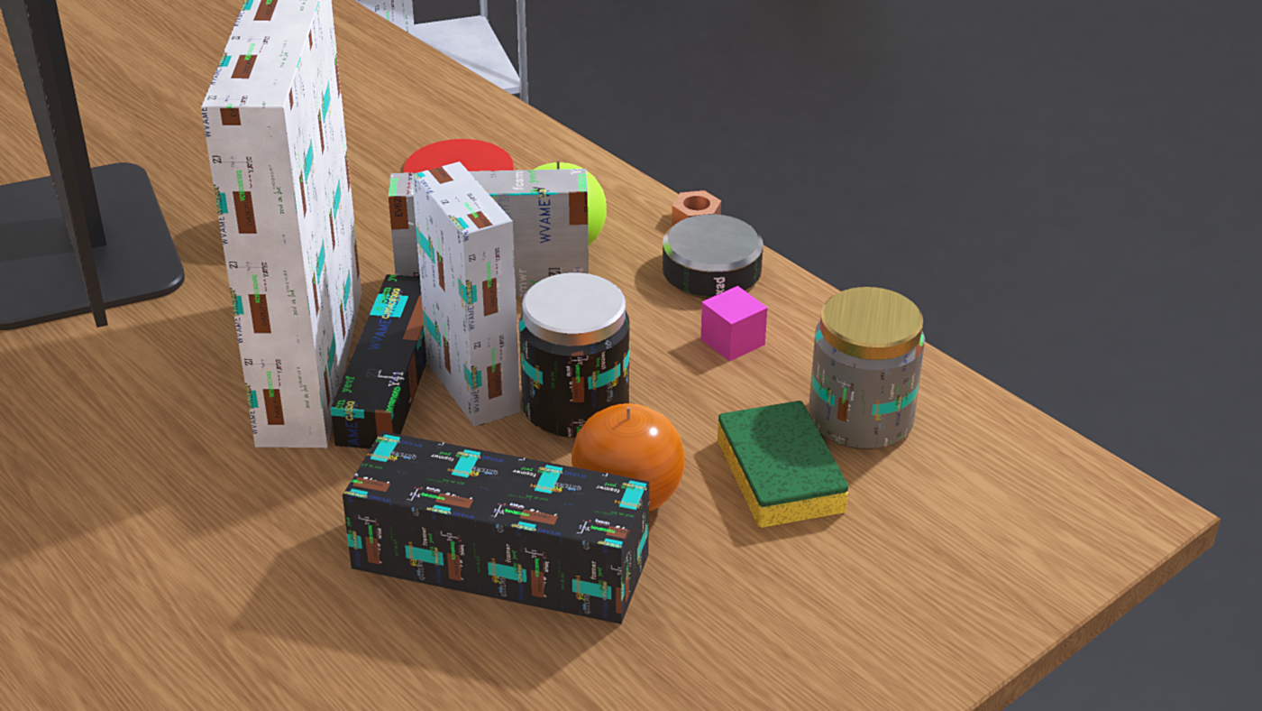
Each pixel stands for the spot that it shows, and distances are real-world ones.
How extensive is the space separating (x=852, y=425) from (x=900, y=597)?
15.6 cm

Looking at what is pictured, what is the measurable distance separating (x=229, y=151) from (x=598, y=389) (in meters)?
0.32

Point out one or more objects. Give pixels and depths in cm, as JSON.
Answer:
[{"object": "sponge", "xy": [781, 464], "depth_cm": 128.5}]

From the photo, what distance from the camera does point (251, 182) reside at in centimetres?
119.6

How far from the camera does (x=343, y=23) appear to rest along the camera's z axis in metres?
1.89

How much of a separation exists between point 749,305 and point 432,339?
254 millimetres

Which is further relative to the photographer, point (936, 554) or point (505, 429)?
point (505, 429)

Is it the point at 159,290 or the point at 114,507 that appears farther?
the point at 159,290

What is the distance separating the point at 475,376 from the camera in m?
1.33

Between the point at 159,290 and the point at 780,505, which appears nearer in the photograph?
the point at 780,505

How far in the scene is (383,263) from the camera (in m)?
1.53

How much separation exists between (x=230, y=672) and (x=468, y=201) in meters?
0.37

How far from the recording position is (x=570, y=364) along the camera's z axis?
1.30 metres

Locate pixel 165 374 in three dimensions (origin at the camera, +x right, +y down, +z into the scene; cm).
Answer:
(-36.9, 1.5, 140.8)

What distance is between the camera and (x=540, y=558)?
1.18m

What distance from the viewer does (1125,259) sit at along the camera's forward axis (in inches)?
106.52

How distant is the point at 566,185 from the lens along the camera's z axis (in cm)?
144.3

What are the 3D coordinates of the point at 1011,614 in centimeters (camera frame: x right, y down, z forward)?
(25.8, 17.6, 120.3)
